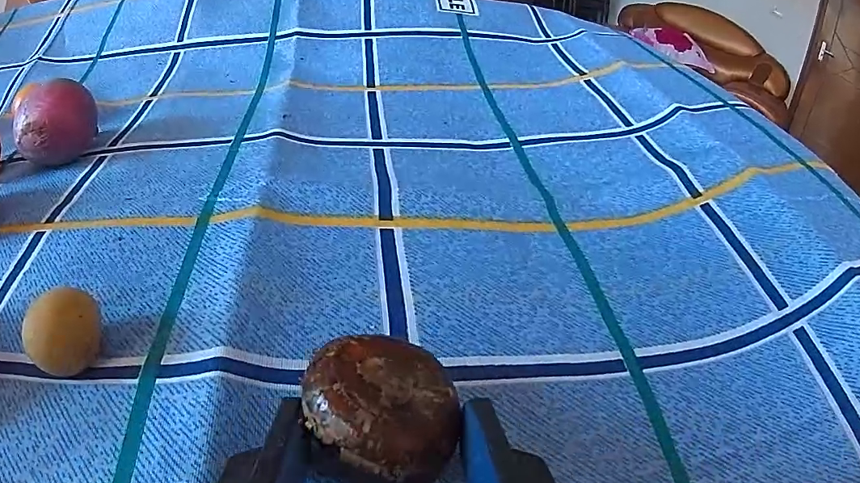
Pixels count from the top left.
Query: Which one is farther, camera-wise: the dark brown wrinkled fruit at (377, 400) or the purple round fruit at (54, 119)? Tell me briefly.
Result: The purple round fruit lies farther out.
Query: More than 1.6 cm wide: is that true of the dark brown wrinkled fruit at (377, 400)? True or false?
Result: True.
